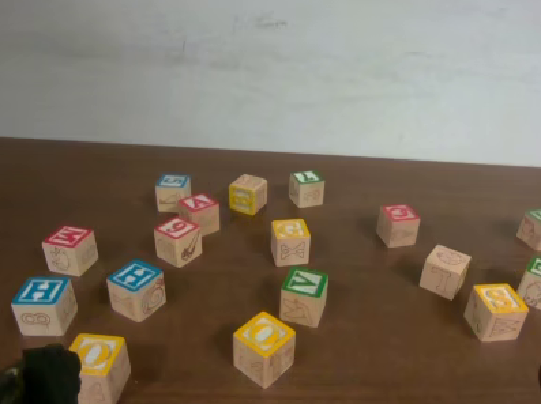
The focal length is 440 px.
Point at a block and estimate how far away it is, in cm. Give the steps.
Pixel: (263, 339)
Endpoints: (240, 371), (286, 325)
Size in the image = sqrt((286 - 240)^2 + (371 - 325)^2) = 65 px
True size: about 4.3 cm
Depth = focal length * true size / size in the image = 440 * 4.3 / 65 = 29.1 cm
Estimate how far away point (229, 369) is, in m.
0.30
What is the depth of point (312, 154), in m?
0.63
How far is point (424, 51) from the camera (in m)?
0.56
